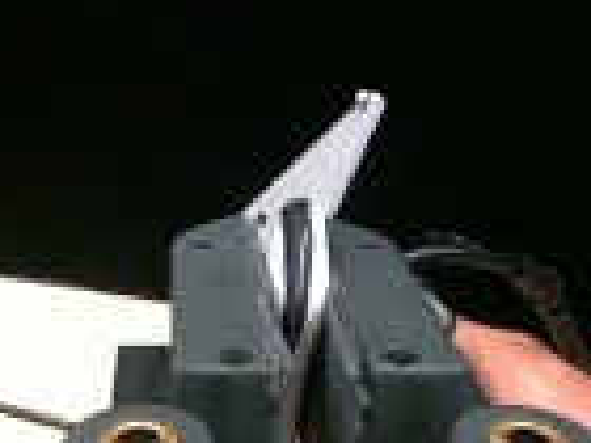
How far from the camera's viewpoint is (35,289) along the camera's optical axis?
54.0 centimetres

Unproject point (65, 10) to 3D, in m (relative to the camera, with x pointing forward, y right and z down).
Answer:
(1.197, -0.303, -0.275)

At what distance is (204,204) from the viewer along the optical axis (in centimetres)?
127.9

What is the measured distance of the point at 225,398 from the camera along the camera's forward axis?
0.080 metres

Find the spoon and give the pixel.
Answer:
(301, 335)

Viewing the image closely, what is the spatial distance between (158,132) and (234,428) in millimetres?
1185

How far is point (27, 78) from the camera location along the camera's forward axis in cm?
125.9

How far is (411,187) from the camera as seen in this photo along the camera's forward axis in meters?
1.184

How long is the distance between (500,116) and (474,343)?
0.767 m

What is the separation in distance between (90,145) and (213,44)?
24.6 cm

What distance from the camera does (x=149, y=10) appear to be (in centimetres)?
116.6

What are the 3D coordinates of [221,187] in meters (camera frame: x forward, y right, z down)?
(1.258, -0.104, -0.045)

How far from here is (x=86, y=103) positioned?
1.254 meters

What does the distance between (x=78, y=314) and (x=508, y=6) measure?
708mm

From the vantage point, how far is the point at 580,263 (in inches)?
46.18
